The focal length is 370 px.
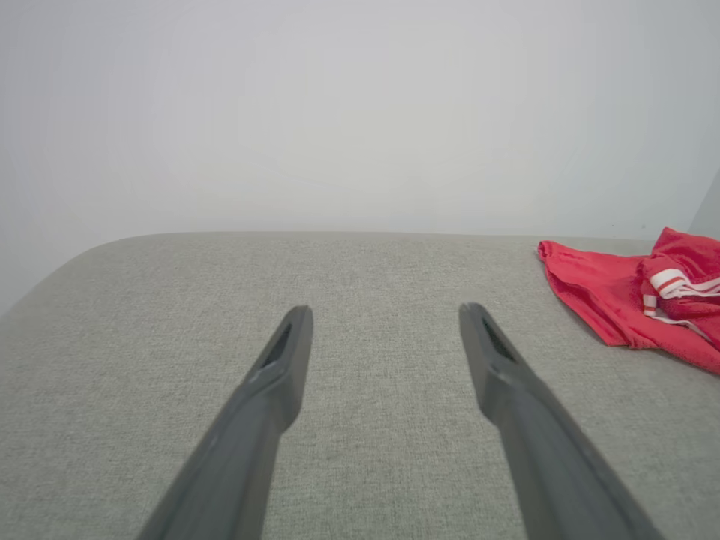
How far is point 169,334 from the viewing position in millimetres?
307

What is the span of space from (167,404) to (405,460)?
0.157m

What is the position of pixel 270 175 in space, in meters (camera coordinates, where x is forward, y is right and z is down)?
(0.577, -0.138, -0.145)

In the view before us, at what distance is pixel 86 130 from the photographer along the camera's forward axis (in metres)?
0.543

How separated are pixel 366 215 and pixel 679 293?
429 millimetres

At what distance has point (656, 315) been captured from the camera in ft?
0.996

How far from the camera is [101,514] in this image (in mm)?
198

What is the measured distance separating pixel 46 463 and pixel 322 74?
19.17 inches

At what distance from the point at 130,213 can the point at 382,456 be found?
58.4cm

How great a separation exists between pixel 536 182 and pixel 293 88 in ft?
1.327

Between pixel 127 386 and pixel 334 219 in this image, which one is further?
pixel 334 219

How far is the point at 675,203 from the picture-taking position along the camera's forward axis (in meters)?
0.623

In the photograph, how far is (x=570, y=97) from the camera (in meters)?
0.517

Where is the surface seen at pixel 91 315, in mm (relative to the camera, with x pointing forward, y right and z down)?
(339, -237, 40)

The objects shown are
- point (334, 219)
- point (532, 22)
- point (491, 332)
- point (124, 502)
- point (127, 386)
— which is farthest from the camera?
point (334, 219)

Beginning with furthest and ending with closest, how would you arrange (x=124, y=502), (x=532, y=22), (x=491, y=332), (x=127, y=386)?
(x=532, y=22)
(x=127, y=386)
(x=124, y=502)
(x=491, y=332)

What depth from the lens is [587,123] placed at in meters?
0.538

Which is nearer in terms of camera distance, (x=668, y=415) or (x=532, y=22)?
(x=668, y=415)

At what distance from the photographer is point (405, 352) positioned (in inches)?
11.05

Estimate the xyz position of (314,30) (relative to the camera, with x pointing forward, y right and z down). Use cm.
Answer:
(46.6, -5.9, -30.8)

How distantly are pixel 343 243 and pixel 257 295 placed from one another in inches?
5.04

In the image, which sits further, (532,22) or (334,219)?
(334,219)

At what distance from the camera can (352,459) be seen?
21.6 centimetres
